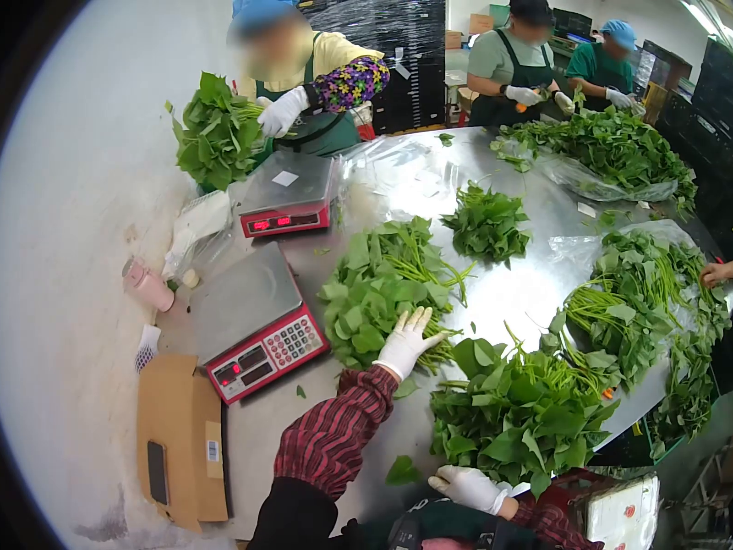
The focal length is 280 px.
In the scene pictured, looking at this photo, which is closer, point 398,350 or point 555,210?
point 398,350

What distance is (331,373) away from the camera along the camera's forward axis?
605mm

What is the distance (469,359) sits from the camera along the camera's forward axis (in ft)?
1.56

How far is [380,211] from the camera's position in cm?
86.7

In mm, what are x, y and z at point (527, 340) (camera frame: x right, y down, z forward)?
(376, 153, 570)

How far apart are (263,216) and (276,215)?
45mm

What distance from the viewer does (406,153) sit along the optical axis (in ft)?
3.41

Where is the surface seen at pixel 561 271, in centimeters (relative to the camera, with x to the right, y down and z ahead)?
(53.9, -1.5, 64.8)

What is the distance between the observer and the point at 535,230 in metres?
0.76

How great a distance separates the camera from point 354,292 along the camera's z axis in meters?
0.58

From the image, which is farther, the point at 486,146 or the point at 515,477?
the point at 486,146

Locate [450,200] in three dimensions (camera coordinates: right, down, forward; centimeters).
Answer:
(26.3, -24.1, 85.3)

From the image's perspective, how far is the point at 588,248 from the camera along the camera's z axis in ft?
2.19

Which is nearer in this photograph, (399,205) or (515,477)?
(515,477)

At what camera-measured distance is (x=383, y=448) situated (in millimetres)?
616

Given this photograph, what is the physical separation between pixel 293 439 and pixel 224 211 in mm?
969

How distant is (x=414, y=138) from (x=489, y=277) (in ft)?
2.44

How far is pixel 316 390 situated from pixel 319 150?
2.938ft

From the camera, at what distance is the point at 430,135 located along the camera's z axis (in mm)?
1100

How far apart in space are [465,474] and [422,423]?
19.8cm

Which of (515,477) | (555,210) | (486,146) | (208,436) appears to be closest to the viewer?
(515,477)

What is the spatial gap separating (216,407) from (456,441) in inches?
22.06

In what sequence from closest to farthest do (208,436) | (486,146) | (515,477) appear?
(515,477), (208,436), (486,146)
